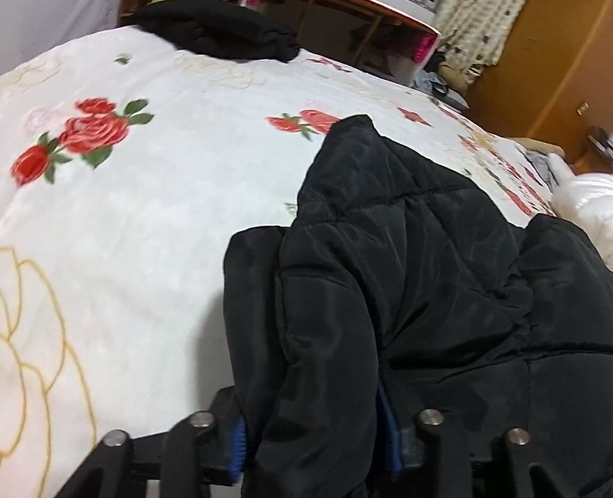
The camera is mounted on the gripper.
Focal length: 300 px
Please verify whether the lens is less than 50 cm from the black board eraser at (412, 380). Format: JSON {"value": null}
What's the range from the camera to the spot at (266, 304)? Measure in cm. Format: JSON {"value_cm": 9.3}
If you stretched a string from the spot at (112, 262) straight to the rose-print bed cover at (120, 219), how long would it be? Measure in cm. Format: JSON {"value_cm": 3.9}
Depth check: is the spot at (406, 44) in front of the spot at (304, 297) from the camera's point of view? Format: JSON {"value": false}
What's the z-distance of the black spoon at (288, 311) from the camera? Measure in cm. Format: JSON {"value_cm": null}
